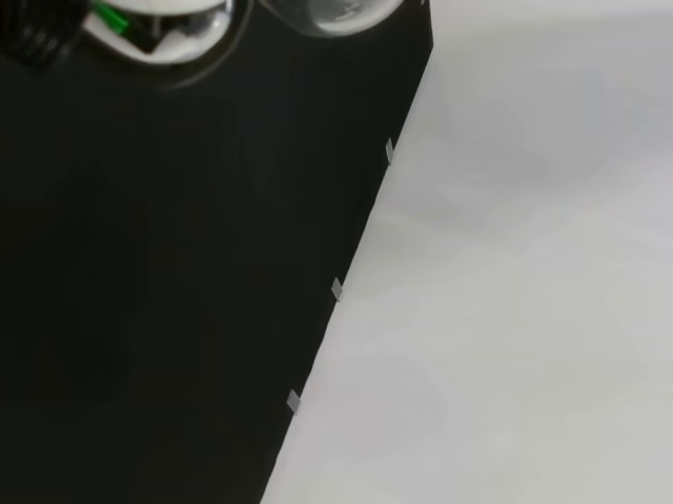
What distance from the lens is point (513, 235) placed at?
87.1cm

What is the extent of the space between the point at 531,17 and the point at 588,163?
32.9 centimetres

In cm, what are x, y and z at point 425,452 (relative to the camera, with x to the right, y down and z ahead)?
(10.0, 23.2, 75.1)

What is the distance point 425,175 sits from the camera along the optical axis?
3.218 feet

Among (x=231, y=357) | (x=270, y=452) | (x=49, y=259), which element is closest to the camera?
(x=49, y=259)

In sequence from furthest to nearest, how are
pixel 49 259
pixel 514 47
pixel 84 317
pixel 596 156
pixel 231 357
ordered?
pixel 514 47 → pixel 596 156 → pixel 231 357 → pixel 84 317 → pixel 49 259

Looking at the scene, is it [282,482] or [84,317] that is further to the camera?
[282,482]

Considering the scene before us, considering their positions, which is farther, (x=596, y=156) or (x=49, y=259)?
(x=596, y=156)

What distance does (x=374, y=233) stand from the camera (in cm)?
95.4

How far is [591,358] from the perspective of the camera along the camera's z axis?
2.447 ft

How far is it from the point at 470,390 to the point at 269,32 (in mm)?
465

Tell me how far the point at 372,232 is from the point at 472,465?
370 millimetres

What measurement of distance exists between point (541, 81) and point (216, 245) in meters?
0.66

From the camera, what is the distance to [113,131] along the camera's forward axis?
1.422 feet

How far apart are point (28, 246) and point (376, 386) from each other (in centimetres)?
52.0

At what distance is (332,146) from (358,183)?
0.12m

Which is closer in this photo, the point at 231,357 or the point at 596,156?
the point at 231,357

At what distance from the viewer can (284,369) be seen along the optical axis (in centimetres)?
77.6

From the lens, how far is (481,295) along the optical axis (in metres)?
0.84

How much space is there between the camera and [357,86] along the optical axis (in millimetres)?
832

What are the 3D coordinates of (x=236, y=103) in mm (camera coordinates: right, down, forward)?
(-91, -133, 568)

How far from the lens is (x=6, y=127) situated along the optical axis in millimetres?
356

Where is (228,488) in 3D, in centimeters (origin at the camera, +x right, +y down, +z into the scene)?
(-11.8, 25.2, 68.8)
